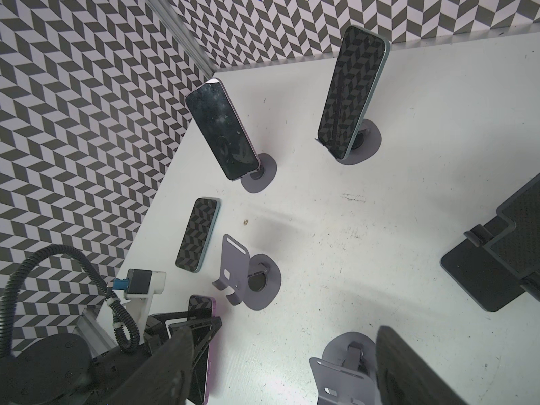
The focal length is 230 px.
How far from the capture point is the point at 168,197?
0.578 metres

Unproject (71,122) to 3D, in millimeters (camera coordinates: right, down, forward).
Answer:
(-431, -161, 494)

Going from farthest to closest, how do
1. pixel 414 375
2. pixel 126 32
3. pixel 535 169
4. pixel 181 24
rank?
pixel 181 24, pixel 126 32, pixel 535 169, pixel 414 375

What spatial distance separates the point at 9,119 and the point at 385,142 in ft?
2.227

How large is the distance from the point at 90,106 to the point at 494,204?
2.455 feet

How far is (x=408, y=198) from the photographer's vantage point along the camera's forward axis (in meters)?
0.327

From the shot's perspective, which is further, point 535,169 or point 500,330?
point 535,169

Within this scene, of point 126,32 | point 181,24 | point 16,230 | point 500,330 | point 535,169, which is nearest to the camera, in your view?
point 500,330

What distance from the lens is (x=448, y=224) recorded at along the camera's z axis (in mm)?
295

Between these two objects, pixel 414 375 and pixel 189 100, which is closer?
pixel 414 375

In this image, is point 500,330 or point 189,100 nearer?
point 500,330

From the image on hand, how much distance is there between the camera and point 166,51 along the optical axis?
0.618 m

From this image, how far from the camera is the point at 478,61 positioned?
1.164ft

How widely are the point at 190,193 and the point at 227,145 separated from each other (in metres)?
0.208

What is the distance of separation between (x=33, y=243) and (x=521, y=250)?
2.575 ft

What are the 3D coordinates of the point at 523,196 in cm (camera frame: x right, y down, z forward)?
(21.6, -0.5, 19.2)

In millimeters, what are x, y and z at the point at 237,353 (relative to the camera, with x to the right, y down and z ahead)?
(-52, 228, 357)

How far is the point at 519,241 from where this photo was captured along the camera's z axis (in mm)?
195

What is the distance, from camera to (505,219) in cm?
19.9

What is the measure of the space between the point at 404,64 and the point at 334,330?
1.419 feet

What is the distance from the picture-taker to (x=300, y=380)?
0.306 metres

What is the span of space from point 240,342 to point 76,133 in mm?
540

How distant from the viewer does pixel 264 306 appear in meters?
0.364
